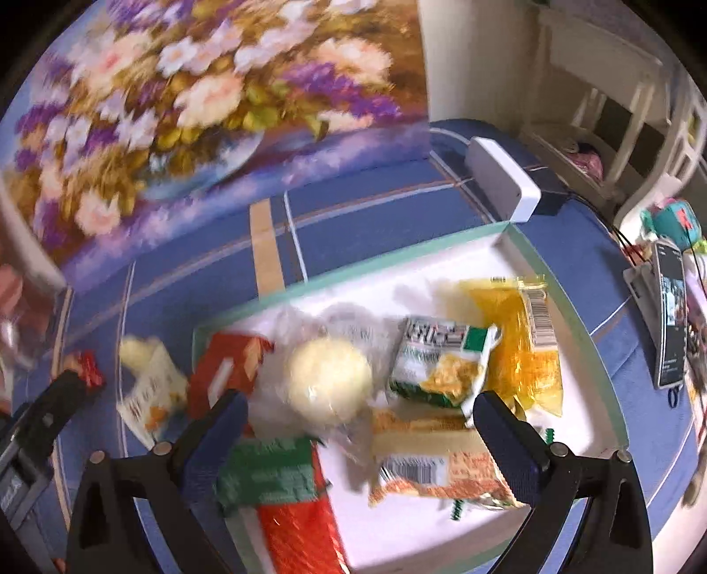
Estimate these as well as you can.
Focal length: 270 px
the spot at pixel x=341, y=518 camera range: 14.5 centimetres
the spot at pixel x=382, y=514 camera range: 14.5 centimetres
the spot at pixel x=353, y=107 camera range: 23.6 centimetres
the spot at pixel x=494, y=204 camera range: 25.7 centimetres
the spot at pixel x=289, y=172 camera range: 27.7 centimetres
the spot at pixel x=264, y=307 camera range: 20.0 centimetres
